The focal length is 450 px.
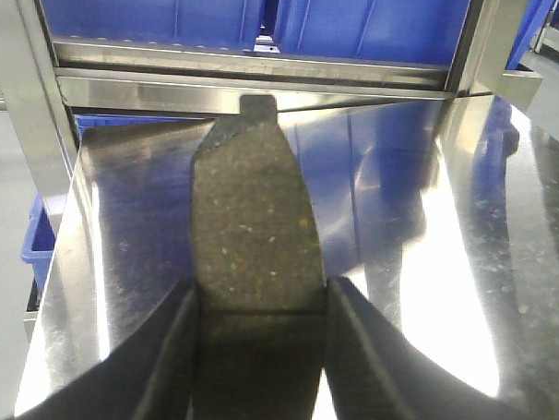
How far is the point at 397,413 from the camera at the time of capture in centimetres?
6.7

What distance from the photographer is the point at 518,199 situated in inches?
19.98

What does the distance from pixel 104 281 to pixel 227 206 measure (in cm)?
31.7

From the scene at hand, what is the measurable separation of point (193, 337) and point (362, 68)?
64.2cm

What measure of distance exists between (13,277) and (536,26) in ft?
4.431

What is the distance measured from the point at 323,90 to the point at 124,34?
302 millimetres

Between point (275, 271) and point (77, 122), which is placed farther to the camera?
point (77, 122)

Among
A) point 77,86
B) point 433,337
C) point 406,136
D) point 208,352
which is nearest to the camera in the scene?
point 208,352

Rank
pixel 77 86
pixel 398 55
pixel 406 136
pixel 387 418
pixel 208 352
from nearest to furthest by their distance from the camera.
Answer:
pixel 387 418 < pixel 208 352 < pixel 77 86 < pixel 406 136 < pixel 398 55

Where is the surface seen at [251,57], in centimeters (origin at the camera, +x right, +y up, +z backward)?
(-3.9, 21.0, -62.2)

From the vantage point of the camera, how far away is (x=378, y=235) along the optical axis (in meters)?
0.455

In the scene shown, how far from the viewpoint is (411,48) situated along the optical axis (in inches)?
28.66

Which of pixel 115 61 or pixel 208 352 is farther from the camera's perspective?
pixel 115 61

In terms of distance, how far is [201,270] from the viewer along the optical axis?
0.111 metres

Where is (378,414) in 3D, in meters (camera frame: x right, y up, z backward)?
(0.015, -0.032, -0.073)

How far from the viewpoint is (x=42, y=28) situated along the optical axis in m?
0.500

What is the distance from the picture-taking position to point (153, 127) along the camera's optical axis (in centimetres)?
59.9

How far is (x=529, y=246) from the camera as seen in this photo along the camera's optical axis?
449mm

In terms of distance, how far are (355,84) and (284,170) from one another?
611 mm

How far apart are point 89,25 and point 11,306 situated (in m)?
0.864

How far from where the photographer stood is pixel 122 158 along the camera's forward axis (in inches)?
21.25

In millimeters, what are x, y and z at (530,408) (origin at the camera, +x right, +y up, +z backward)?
(172, -136, -325)

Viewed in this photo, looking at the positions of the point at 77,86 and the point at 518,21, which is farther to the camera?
the point at 518,21
